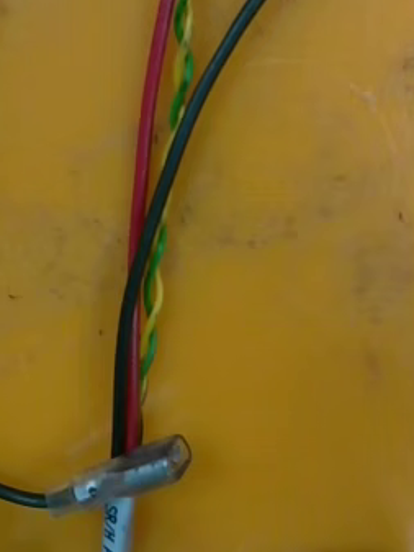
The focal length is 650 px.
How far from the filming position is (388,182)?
0.09 metres

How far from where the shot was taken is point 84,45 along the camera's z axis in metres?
0.08

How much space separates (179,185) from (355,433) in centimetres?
4.4

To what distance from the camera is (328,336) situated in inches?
3.57

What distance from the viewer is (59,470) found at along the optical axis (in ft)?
0.31

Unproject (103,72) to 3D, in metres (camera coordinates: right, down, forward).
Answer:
(-0.013, -0.026, 0.083)

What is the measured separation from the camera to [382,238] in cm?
8.8

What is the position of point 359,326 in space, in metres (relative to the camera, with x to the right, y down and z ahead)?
(0.021, 0.007, 0.090)

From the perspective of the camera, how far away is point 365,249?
0.09m

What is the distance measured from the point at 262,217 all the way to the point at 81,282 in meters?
0.03

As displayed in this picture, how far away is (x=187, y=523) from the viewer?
0.10 meters

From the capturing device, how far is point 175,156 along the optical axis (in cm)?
8.4

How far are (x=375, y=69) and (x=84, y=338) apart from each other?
2.10 inches

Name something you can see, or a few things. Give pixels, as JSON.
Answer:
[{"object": "clear connector", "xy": [130, 474]}, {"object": "cables", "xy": [156, 212]}]
